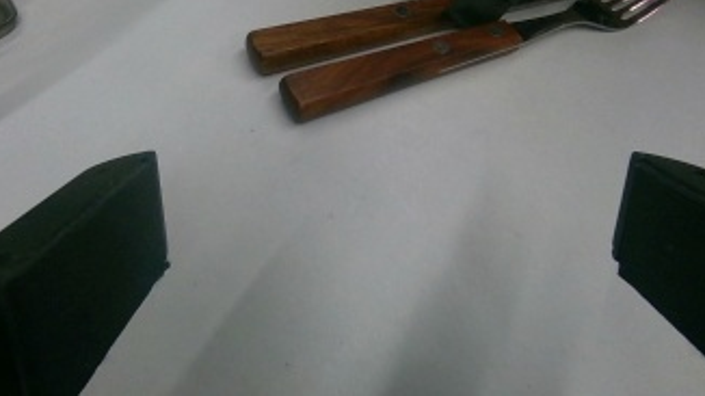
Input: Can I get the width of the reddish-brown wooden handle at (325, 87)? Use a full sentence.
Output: From the image, the width of the reddish-brown wooden handle at (325, 87) is estimated at 1.4 centimetres.
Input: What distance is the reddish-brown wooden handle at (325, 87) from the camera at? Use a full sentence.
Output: The reddish-brown wooden handle at (325, 87) is at a depth of 15.6 centimetres.
